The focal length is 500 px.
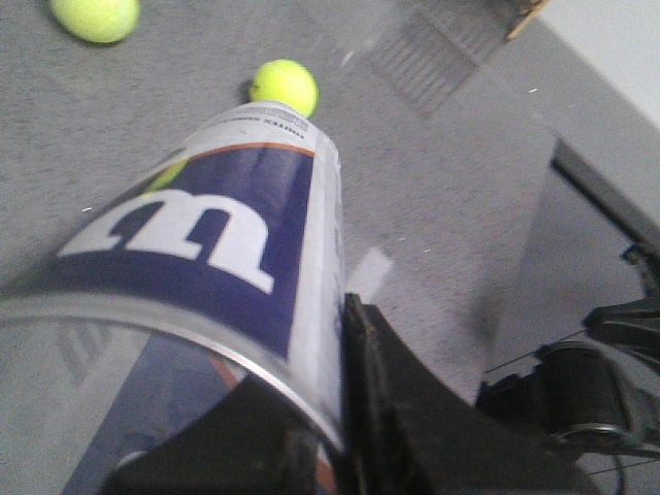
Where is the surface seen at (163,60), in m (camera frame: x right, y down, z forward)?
(-0.158, -0.155, 0.480)

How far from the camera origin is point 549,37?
1.127m

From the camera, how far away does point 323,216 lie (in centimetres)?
13.3

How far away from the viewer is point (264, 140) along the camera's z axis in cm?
14.5

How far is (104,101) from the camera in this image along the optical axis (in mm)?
421

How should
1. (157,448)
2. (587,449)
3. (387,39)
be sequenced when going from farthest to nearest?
(387,39), (587,449), (157,448)

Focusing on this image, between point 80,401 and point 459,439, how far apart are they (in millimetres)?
93

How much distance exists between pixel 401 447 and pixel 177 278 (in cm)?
4.5

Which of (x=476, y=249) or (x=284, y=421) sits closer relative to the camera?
(x=284, y=421)

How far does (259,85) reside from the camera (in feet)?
1.604

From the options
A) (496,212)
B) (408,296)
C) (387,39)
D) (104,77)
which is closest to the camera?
(104,77)

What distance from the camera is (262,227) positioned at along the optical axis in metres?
0.108

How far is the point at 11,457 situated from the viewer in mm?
113

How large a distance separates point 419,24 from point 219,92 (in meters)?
0.452

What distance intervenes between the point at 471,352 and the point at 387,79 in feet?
1.217

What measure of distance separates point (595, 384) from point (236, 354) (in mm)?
399

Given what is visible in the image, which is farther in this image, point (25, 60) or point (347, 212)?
point (347, 212)

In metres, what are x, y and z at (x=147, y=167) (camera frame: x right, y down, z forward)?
(-0.148, -0.046, 0.410)

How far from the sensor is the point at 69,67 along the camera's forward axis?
1.380 feet

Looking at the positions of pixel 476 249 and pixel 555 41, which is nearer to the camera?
pixel 476 249

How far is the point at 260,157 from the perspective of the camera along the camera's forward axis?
0.134 meters

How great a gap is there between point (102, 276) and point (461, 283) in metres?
0.492

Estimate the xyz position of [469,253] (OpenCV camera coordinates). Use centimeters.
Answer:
(15.8, 3.2, 57.5)
